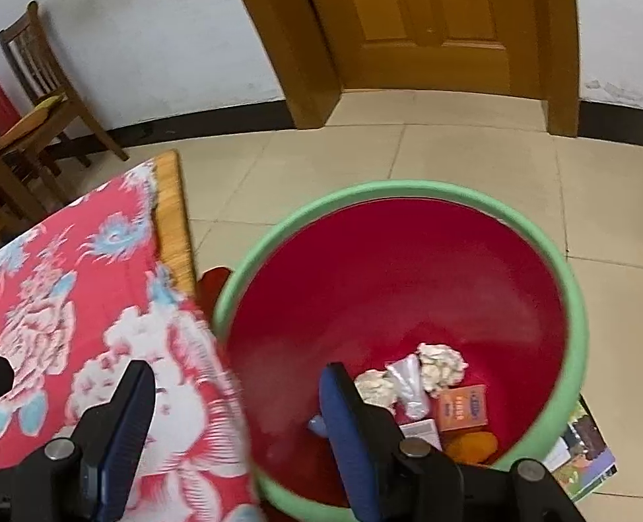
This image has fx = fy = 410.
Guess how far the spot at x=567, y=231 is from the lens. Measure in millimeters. 857 millimeters.
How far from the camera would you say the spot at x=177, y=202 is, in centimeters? Approximately 34.6 centimeters.
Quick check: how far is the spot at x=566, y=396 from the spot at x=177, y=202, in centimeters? My estimate is 33.1 centimeters.
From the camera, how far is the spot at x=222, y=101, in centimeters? Depth: 147.2 centimeters.
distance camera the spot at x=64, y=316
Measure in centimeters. 28.4 centimeters from the camera.
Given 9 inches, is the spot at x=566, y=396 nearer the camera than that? yep
